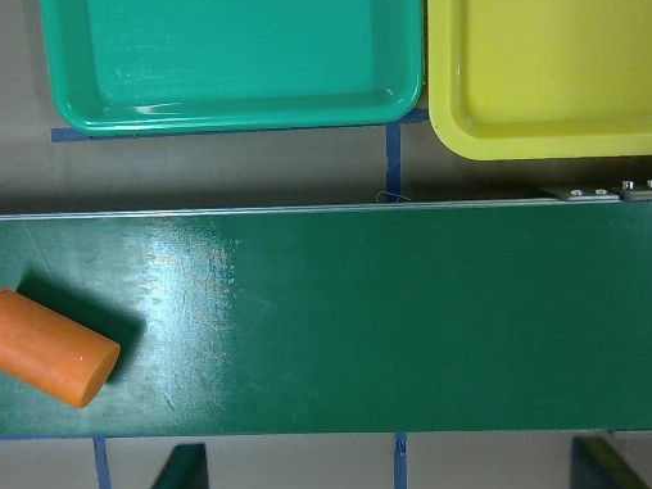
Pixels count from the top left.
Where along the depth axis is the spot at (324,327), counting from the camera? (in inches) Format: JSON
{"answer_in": 15.2}
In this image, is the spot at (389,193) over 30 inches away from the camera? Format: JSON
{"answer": false}
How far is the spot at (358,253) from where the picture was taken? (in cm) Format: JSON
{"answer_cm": 37.4}
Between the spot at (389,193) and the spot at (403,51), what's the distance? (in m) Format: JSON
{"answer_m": 0.099}
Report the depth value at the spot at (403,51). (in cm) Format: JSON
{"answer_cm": 39.5}
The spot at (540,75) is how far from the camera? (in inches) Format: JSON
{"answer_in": 16.0}
